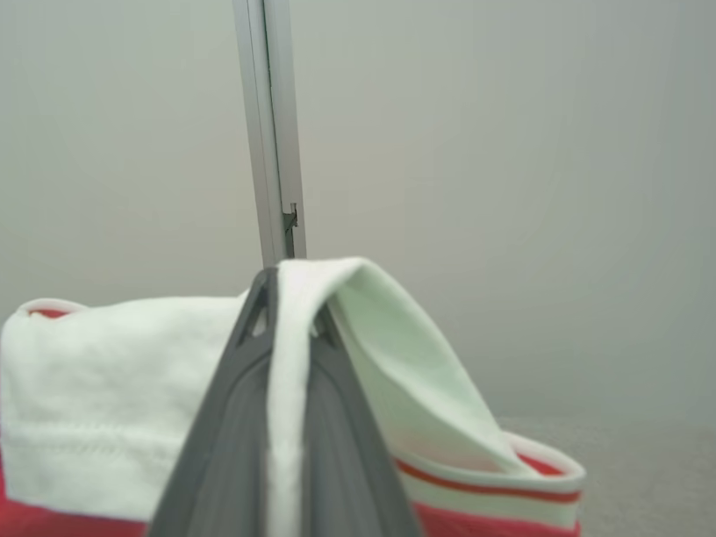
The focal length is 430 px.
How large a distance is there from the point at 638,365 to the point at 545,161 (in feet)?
1.047

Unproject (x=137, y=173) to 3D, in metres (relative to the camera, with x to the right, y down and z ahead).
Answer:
(-0.319, -0.139, 0.578)

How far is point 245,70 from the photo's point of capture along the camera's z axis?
20.94 inches

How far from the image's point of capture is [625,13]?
0.502 meters

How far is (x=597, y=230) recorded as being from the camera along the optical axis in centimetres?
58.5

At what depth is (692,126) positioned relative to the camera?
0.538 meters

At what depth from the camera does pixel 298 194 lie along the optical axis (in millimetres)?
583

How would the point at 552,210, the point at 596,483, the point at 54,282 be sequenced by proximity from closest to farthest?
the point at 596,483, the point at 552,210, the point at 54,282

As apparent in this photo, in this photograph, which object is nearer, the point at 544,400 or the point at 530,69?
the point at 530,69

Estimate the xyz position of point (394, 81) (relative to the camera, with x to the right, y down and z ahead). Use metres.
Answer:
(0.043, -0.230, 0.531)

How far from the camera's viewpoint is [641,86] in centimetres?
52.6

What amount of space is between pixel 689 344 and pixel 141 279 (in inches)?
30.86

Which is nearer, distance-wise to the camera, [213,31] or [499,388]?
[213,31]

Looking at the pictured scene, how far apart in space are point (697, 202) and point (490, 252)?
243 millimetres

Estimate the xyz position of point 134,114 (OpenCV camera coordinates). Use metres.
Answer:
(-0.310, -0.216, 0.551)

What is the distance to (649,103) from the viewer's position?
1.747 feet

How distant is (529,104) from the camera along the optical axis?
53.6 cm

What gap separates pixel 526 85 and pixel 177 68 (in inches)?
17.20

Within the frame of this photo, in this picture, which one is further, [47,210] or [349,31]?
[47,210]

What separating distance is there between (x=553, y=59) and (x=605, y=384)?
0.445 meters

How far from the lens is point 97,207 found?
1.958 ft

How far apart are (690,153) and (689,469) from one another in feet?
1.245

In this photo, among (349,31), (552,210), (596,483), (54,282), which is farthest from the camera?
(54,282)
